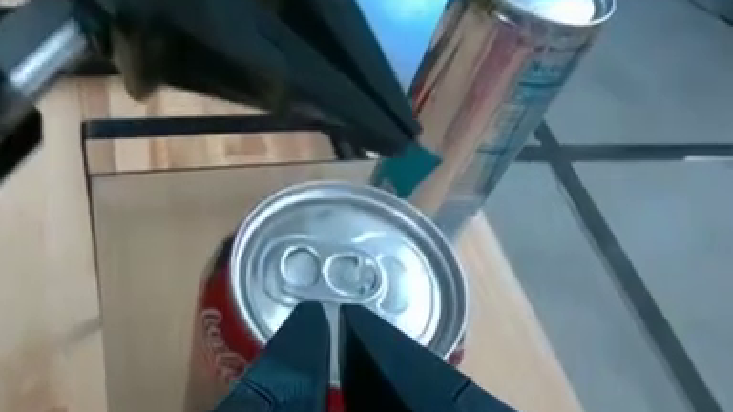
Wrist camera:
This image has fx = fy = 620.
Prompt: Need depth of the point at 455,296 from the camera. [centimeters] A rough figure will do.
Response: 14 centimeters.

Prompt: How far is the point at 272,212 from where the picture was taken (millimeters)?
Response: 142 millimeters.

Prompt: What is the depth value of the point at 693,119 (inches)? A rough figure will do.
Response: 93 inches.

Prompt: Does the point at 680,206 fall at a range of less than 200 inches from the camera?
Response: Yes.

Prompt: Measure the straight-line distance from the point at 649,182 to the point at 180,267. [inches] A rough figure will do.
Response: 81 inches.

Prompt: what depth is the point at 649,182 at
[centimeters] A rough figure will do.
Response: 207 centimeters.

